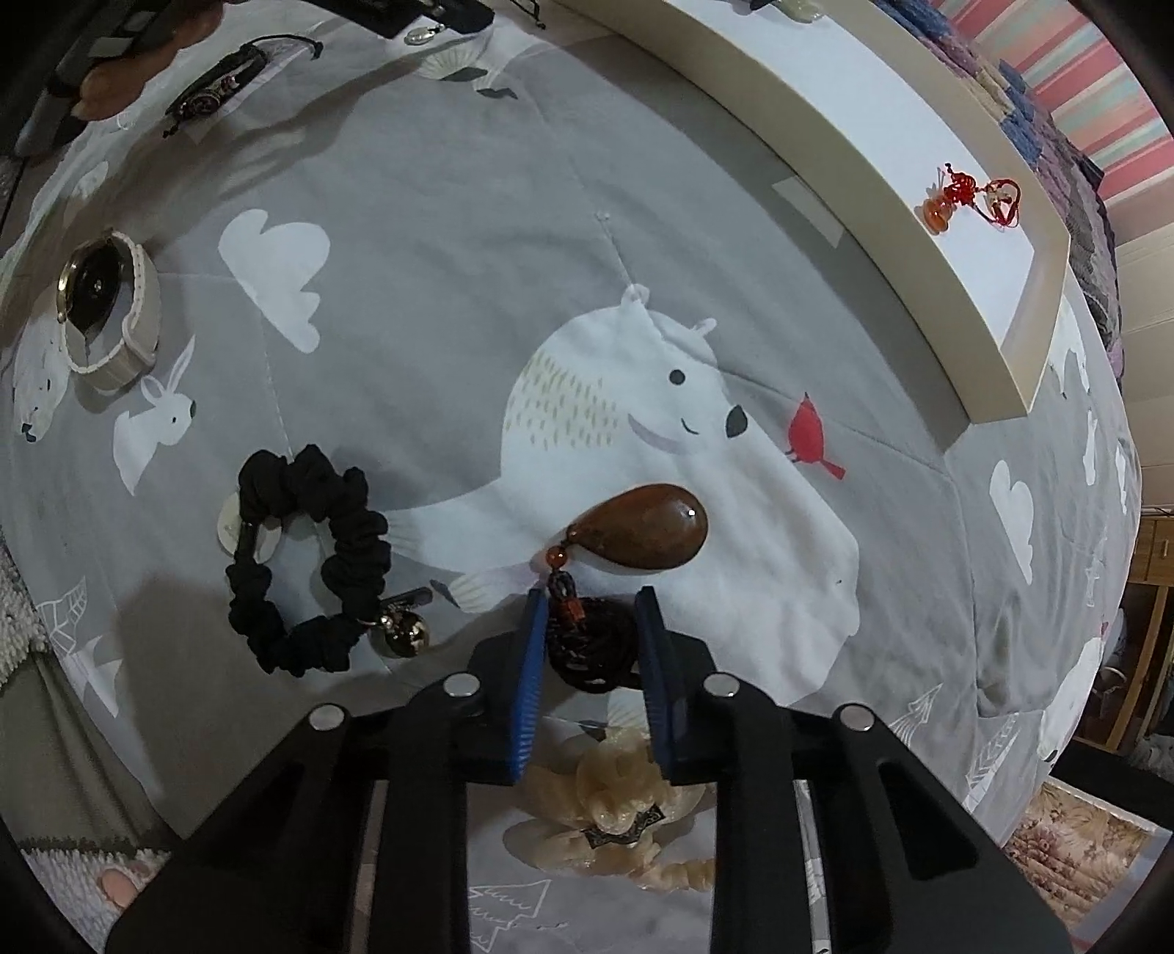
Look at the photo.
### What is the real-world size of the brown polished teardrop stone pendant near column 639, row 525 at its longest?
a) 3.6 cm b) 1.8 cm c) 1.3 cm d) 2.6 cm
a)

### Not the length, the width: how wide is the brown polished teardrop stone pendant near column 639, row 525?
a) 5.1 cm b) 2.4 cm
b)

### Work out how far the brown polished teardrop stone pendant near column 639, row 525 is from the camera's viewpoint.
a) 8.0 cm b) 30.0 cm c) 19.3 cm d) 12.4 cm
d)

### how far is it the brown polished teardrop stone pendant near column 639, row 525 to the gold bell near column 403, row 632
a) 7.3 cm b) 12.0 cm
a)

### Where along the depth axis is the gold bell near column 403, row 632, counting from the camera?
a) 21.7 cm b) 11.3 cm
b)

